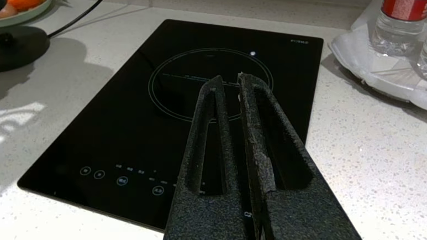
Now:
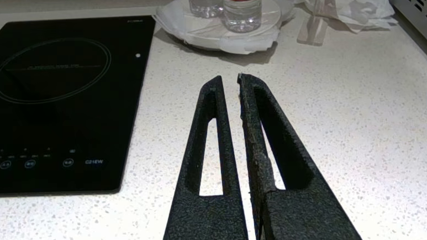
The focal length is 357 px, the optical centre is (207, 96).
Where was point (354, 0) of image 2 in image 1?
out of view
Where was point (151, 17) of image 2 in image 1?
[320, 41]
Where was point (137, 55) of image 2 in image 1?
[303, 85]
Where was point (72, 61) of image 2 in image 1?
[229, 78]
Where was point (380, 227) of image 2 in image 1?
out of view
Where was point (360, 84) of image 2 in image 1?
out of view
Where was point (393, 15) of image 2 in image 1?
out of view
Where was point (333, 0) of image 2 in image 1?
out of view
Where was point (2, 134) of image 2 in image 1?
[156, 150]
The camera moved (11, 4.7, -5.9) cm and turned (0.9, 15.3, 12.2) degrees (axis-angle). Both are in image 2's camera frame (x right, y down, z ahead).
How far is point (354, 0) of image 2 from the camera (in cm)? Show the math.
In image 1: out of view, so can't triangulate
Depth ≈ 63.6 cm
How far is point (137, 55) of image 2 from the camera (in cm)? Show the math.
In image 1: (303, 85)
Lens distortion: small
Without the rotation = (303, 85) rotated by (-0.9, -15.3, -12.2) degrees = (202, 81)
Parallax in x = 202 − 137 = 65 px
Pixels from centre = 202 − 207 = -5 px
Depth = (focal length × move right − pixels from centre × move ahead) / parallax = (357 × 11 − (-5) × (-5.9)) / 65 = (3927 − 29.5) / 65 = 3897.5 / 65 = 60.0 cm
